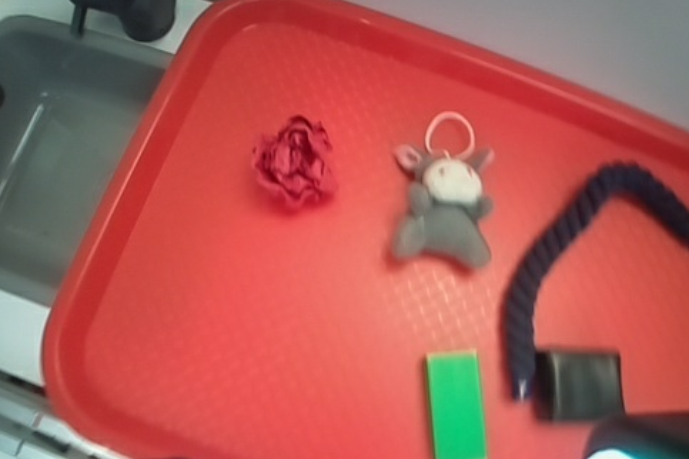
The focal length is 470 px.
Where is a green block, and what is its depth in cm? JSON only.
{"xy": [454, 377], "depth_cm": 26.6}
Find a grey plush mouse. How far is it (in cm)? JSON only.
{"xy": [448, 201], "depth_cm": 26.0}
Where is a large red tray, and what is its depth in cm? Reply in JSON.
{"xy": [236, 334], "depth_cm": 27.2}
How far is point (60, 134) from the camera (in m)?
0.292
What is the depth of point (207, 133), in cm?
28.8
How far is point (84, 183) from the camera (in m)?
0.289
